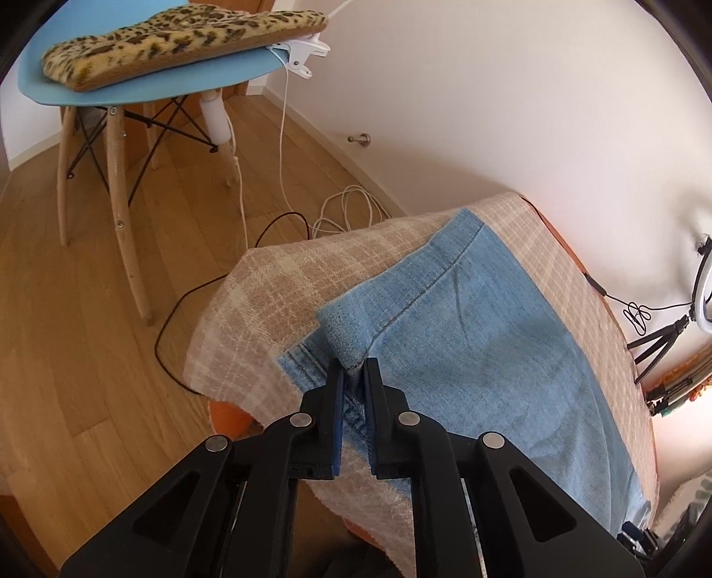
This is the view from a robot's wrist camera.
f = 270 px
Can you tell how far the surface at column 499, row 276 is from the camera?

About 23.1 centimeters from the camera.

does the pants near column 489, row 337 sit further than 40 centimeters away from the lens
Return a boolean.

False

For this image, determine the depth of the surface at column 505, row 425.

About 14.9 centimeters from the camera.

Guess how far the surface at column 373, row 480 is from the lens.

About 11.8 centimeters from the camera.

Measure the straight-line distance from the pants near column 489, row 337 to the surface at column 499, row 276.

I get 7.3 centimeters.

